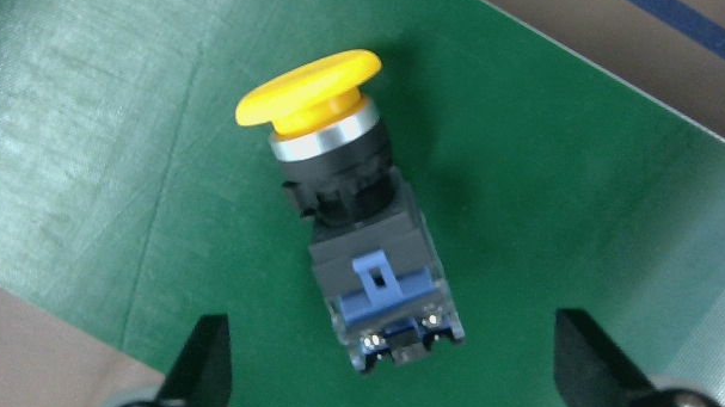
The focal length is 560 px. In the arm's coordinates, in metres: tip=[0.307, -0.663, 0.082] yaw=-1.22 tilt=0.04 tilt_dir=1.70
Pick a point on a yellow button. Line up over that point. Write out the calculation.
Yellow button: at (317, 94)
Where the gripper would land: (388, 325)
Error right in the picture ≈ -0.017 m
Error up in the picture ≈ 0.067 m
Picture right, in the arm's axes = (cos(yaw), sin(yaw)) = (cos(-1.22), sin(-1.22)) = (0.344, -0.939)
Picture up, in the arm's axes = (-sin(yaw), cos(yaw)) = (0.939, 0.344)
Move = error right · picture right + error up · picture up = -0.017 · (0.344, -0.939) + 0.067 · (0.939, 0.344) = (0.057, 0.039) m
Goal = tip + move = (0.307, -0.663) + (0.057, 0.039) = (0.364, -0.624) m
Length of the move = √(0.057² + 0.039²) = 0.069 m
Lined up before the move (within 0.02 m)? 0.069 ≥ 0.02, so no
